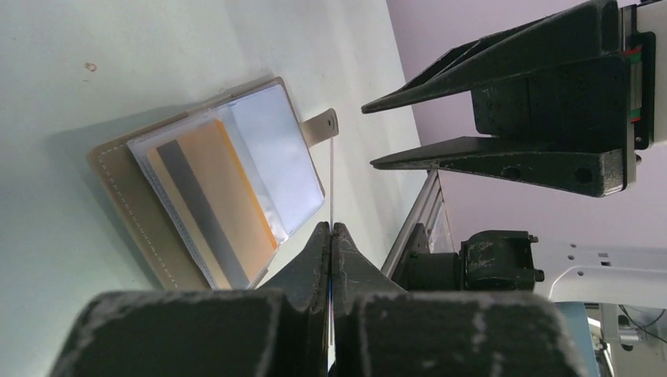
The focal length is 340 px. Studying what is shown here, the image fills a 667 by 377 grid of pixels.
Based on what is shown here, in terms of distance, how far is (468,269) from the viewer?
0.39 m

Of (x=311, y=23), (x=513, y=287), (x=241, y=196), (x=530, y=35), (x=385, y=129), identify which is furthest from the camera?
(x=385, y=129)

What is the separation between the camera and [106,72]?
150 mm

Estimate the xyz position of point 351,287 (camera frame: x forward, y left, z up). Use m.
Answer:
(0.079, -0.004, -0.023)

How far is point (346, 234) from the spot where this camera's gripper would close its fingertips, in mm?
22

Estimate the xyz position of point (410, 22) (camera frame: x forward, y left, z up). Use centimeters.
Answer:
(60.9, -13.6, 30.4)

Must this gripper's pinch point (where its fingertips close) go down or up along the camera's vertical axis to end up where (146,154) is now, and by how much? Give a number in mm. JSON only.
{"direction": "up", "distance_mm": 33}

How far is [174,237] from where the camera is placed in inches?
6.01

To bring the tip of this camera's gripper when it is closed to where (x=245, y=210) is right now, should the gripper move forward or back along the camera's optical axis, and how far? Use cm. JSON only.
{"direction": "forward", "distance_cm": 4.5}

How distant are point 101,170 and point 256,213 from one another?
8.4cm

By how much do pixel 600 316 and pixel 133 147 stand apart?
41.27 inches

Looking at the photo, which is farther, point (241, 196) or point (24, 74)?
point (241, 196)

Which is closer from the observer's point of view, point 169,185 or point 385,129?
point 169,185

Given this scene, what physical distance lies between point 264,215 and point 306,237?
2.59 inches

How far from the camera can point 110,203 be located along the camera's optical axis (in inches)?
5.67

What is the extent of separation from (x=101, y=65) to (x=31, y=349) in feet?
0.38

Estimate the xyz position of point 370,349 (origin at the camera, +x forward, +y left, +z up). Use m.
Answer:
(0.030, -0.003, -0.014)

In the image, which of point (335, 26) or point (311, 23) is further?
point (335, 26)

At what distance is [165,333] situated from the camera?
0.101ft

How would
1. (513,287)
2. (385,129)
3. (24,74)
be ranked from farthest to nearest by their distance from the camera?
(385,129) > (513,287) > (24,74)

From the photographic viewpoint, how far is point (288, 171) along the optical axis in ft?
0.79

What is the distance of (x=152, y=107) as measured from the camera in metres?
0.17

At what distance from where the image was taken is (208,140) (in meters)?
0.18

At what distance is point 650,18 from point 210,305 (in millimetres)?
196

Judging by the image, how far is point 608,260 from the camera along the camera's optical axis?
347 millimetres

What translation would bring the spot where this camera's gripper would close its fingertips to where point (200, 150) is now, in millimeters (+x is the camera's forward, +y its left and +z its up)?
(22, 67, 38)

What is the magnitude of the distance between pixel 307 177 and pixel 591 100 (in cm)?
17.8
